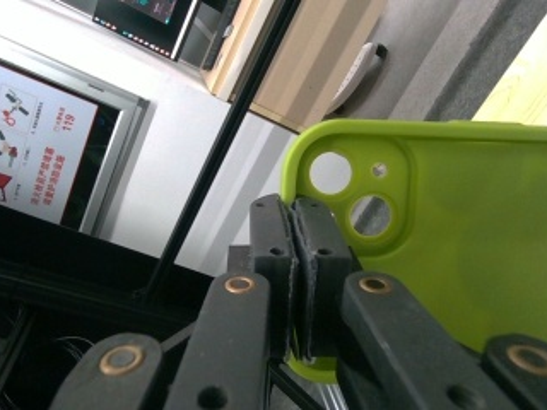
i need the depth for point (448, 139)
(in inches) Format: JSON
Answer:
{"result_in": 4.1}
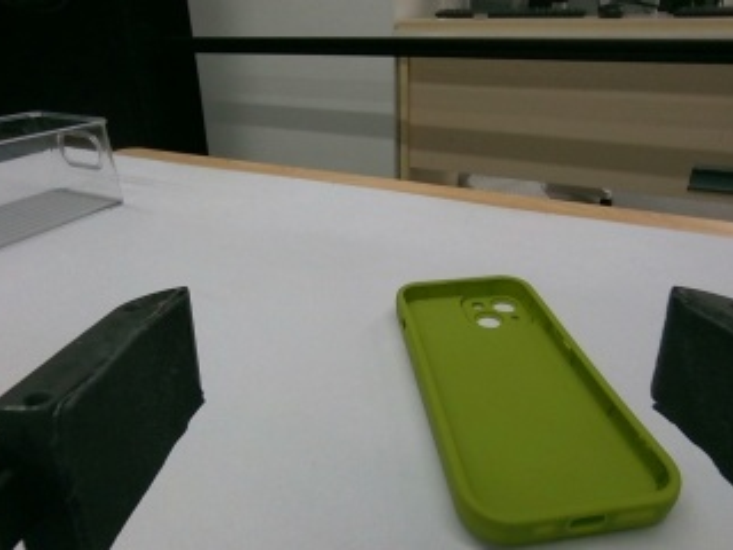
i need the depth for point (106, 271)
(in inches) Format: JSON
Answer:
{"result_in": 13.2}
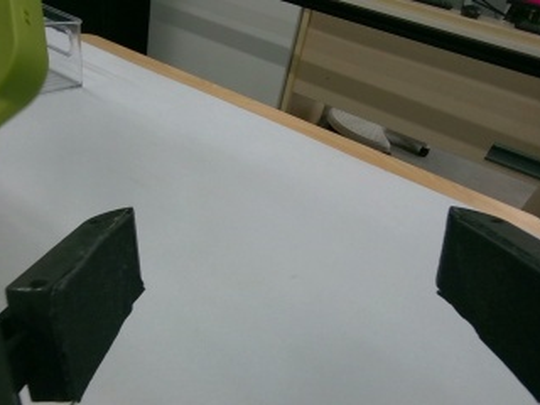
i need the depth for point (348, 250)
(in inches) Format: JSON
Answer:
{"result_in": 11.2}
